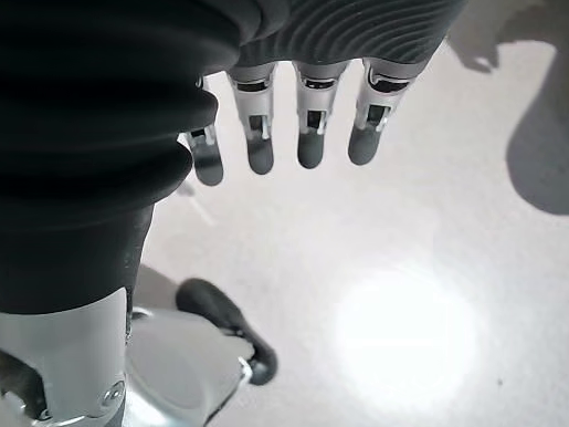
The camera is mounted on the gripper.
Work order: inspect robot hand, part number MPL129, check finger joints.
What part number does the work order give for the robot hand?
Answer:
MPL129
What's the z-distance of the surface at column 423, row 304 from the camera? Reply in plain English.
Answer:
It's roughly 0.566 m from the lens.
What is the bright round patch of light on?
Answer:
On the floor
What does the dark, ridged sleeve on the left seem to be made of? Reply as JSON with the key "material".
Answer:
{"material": "rubber"}
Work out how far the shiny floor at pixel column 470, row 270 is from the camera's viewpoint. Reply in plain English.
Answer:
It's 0.574 m away.
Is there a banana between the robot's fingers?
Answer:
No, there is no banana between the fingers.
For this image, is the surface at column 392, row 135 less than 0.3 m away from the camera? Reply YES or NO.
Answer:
NO
